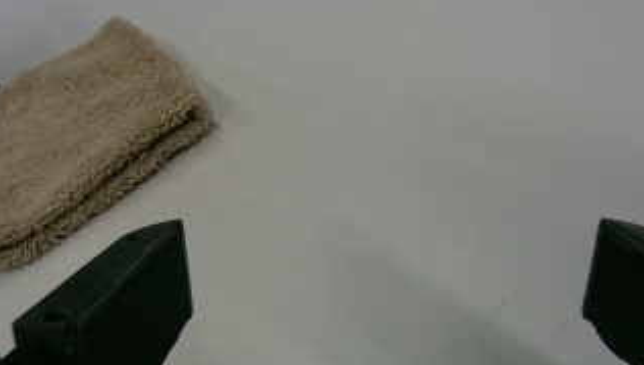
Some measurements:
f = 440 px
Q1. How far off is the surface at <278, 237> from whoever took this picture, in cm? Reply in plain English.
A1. The estimated depth of the surface at <278, 237> from the camera is 17.7 cm.

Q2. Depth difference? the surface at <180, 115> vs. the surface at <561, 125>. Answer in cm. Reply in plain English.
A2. In this image, the surface at <180, 115> is behind the surface at <561, 125> by roughly 3.9 cm.

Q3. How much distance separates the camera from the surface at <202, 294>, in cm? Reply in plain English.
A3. The distance between the lens and the surface at <202, 294> is 16.8 cm.

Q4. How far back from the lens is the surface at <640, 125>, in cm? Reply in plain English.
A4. The surface at <640, 125> appears at a camera distance of 16.7 cm.

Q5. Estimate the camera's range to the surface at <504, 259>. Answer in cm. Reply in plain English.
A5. The surface at <504, 259> is at a depth of 14.6 cm.

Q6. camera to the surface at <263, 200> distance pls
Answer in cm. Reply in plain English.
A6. The camera is separated from the surface at <263, 200> by 19.1 cm.

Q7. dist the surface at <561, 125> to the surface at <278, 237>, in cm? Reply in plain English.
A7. A straight line from the surface at <561, 125> to the surface at <278, 237> would be 12.4 cm long.

